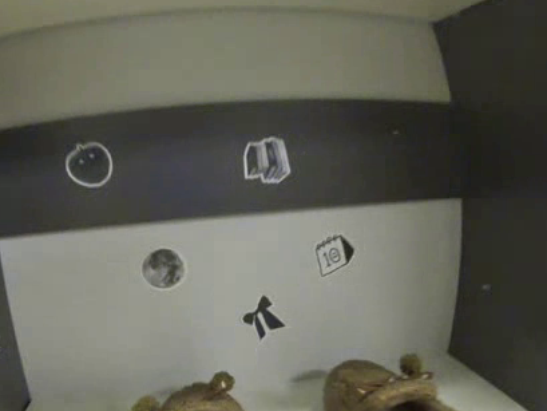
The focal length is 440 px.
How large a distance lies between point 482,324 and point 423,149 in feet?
0.72

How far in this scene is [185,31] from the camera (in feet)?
1.25

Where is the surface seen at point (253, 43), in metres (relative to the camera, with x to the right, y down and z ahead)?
(-0.009, -0.181, 0.400)

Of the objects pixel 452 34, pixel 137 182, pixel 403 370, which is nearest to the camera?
pixel 403 370

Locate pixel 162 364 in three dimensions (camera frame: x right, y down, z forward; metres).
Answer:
(-0.103, 0.179, 0.385)

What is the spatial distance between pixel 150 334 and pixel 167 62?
0.972 feet

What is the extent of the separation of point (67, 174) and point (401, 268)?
14.14 inches

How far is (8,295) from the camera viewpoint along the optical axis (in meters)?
0.34

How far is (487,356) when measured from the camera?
1.325 ft

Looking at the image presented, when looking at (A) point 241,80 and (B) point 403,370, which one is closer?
(B) point 403,370

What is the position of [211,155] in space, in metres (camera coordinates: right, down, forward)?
(-0.055, -0.052, 0.390)

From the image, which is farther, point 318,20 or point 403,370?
point 318,20

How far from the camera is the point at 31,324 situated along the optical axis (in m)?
0.35

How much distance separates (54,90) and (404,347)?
483 millimetres

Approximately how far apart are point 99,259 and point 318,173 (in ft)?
0.75

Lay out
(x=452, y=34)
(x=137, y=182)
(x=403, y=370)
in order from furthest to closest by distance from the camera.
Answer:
(x=452, y=34)
(x=137, y=182)
(x=403, y=370)

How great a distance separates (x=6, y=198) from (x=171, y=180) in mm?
157

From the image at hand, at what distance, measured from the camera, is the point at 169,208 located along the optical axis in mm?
380

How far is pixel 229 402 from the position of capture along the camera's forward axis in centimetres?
27.6

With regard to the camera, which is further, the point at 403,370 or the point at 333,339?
the point at 333,339

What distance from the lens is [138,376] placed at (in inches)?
14.91

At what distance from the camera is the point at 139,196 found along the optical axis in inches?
14.63

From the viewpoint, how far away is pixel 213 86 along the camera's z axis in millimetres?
389
